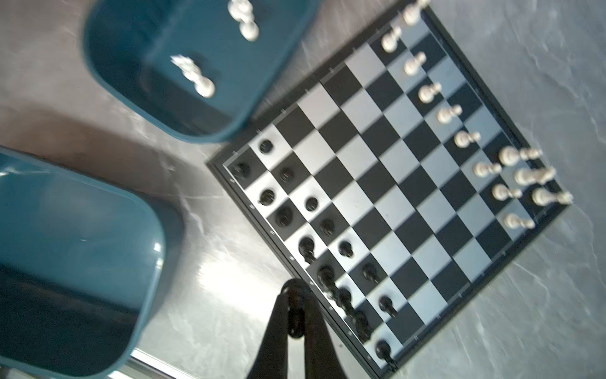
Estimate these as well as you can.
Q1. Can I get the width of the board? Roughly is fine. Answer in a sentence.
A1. The physical width of the board comes out to 314 millimetres.

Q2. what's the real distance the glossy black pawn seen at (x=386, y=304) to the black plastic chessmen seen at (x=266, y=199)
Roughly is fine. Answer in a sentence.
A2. The segment joining the glossy black pawn seen at (x=386, y=304) and the black plastic chessmen seen at (x=266, y=199) has a length of 179 millimetres.

